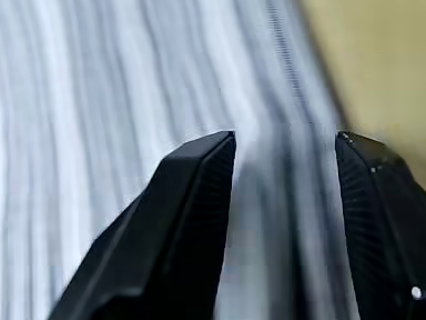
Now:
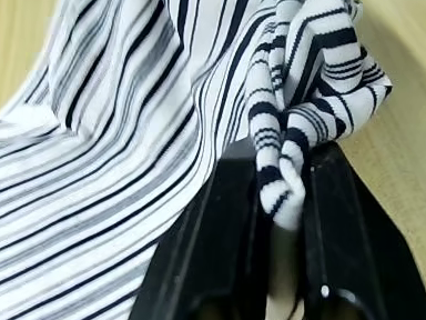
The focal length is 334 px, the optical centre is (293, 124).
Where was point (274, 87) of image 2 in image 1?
moved
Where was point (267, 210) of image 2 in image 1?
moved
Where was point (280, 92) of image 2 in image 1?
moved
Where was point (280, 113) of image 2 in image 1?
moved
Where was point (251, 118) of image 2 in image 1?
moved
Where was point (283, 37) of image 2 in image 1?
moved
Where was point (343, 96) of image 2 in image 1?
moved
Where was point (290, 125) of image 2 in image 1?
moved
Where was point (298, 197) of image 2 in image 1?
moved
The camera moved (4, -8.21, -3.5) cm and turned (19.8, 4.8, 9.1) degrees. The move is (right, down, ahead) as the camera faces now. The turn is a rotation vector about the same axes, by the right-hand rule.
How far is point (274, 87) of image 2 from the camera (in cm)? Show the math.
Same point in image 1: it moved, so can't triangulate
Depth ≈ 8.2 cm
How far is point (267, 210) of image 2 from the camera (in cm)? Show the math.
Same point in image 1: it moved, so can't triangulate
Depth ≈ 6.3 cm
